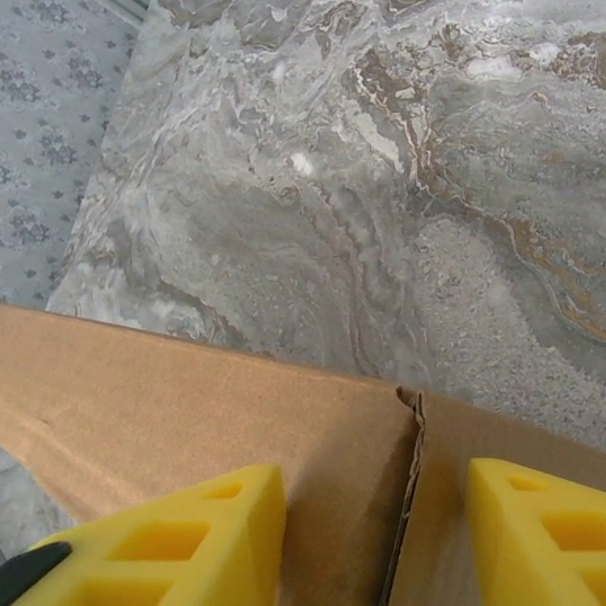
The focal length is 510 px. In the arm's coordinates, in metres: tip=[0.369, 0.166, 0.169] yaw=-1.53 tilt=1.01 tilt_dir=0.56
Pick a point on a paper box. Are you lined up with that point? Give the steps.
Paper box: pixel (211, 409)
Where the gripper would land if it went straight down: (376, 485)
Error right in the picture ≈ -0.044 m
Error up in the picture ≈ 0.018 m
Picture right, in the arm's axes = (cos(yaw), sin(yaw)) = (cos(-1.53), sin(-1.53)) = (0.041, -0.999)
Picture up, in the arm's axes = (-sin(yaw), cos(yaw)) = (0.999, 0.041)
Move = error right × picture right + error up × picture up = -0.044 × (0.041, -0.999) + 0.018 × (0.999, 0.041) = (0.016, 0.045) m
Goal = tip + move = (0.369, 0.166) + (0.016, 0.045) = (0.385, 0.211) m
Length of the move = √(0.016² + 0.045²) = 0.048 m
Lined up (within 0.02 m)? 0.048 ≥ 0.02, so no
